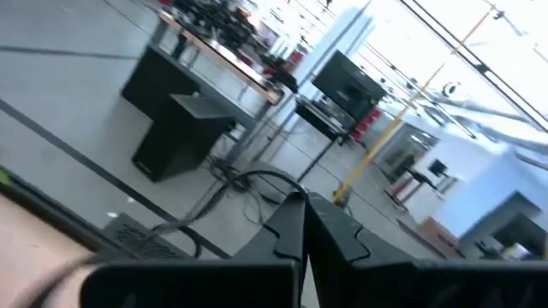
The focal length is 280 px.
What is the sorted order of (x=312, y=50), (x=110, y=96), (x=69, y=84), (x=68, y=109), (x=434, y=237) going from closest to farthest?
(x=68, y=109)
(x=69, y=84)
(x=110, y=96)
(x=312, y=50)
(x=434, y=237)

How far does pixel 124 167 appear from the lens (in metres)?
1.768

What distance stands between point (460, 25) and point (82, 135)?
178.44 inches

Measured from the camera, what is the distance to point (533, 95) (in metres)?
3.949

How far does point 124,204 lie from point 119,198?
4.6 cm

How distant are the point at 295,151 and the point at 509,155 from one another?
11.888 ft

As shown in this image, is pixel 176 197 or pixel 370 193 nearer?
pixel 176 197

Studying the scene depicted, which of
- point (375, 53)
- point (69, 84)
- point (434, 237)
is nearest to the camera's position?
point (69, 84)

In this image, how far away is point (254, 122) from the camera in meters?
2.458

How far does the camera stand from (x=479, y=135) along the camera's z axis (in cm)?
465.1

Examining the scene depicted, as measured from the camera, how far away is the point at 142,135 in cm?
217.0

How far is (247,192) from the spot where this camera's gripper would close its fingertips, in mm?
2479

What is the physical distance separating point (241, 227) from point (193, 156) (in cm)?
64.5

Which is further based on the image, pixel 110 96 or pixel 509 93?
pixel 509 93

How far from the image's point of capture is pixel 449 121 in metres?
4.646

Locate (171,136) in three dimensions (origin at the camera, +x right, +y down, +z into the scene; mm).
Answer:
(-657, -120, 1750)

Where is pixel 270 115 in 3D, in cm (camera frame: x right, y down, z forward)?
(-5.2, -39.4, 270.8)

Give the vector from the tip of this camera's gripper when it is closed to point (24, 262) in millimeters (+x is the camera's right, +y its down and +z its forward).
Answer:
(-286, 99, 192)

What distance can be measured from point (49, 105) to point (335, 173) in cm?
325.1

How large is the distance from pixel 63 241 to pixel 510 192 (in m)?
5.952

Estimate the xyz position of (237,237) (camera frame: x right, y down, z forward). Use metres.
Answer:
(-0.268, 0.579, 1.956)

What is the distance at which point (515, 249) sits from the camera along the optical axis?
10.150ft

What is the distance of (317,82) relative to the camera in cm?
247.4

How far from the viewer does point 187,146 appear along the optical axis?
188.2cm

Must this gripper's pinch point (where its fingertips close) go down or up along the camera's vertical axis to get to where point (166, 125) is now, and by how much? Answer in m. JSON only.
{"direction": "up", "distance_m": 0.208}

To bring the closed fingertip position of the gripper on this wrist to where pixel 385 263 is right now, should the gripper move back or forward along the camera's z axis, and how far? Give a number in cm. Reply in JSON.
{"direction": "back", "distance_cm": 5.3}

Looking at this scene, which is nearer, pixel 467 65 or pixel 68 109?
pixel 68 109
